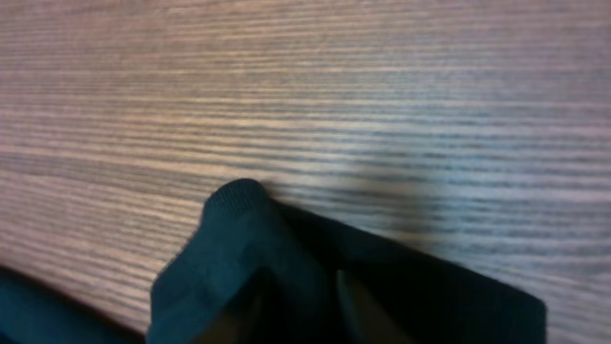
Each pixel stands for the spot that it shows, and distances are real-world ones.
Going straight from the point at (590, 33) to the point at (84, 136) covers 21.1 cm.
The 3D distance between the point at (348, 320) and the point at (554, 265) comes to 6.9 cm.
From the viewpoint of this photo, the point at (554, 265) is 9.2 cm away.
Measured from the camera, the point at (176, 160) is 13.5 cm away.
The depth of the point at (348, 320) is 7.0 cm.
